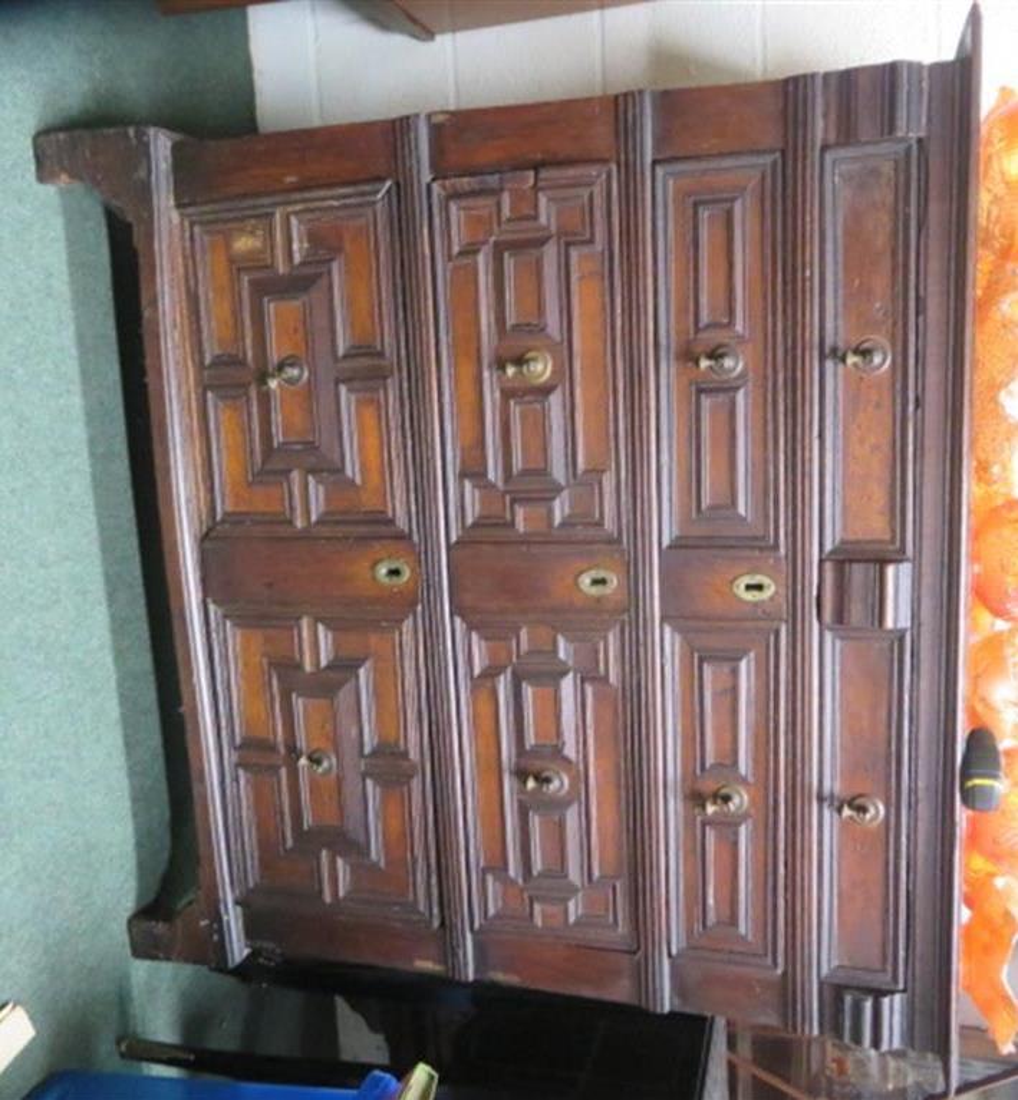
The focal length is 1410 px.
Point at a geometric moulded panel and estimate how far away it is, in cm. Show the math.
Pixel: (712, 320)
Edge pixels: (718, 157), (724, 542)
Span in pixels = √((724 - 718)² + (542 - 157)²) = 385 px
Actual span ≈ 37.7 cm
Depth = focal length × actual span / span in pixels = 1410 × 37.7 / 385 = 138.1 cm
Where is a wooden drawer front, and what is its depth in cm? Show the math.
Pixel: (853, 320)
Edge pixels: (867, 556), (870, 145)
Span in pixels = √((870 - 867)² + (556 - 145)²) = 411 px
Actual span ≈ 39.2 cm
Depth = focal length × actual span / span in pixels = 1410 × 39.2 / 411 = 134.5 cm
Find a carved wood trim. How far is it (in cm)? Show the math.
Pixel: (941, 540)
Edge pixels: (949, 1083), (975, 6)
Span in pixels = √((975 - 949)² + (1083 - 6)²) = 1077 px
Actual span ≈ 103.2 cm
Depth = focal length × actual span / span in pixels = 1410 × 103.2 / 1077 = 135.1 cm
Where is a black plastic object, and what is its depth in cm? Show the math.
Pixel: (981, 771)
Edge pixels: (981, 725), (982, 812)
Span in pixels = √((982 - 981)² + (812 - 725)²) = 87 px
Actual span ≈ 8.3 cm
Depth = focal length × actual span / span in pixels = 1410 × 8.3 / 87 = 134.5 cm
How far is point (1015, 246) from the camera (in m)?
1.441
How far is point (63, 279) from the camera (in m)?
1.571
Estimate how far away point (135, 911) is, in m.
1.690
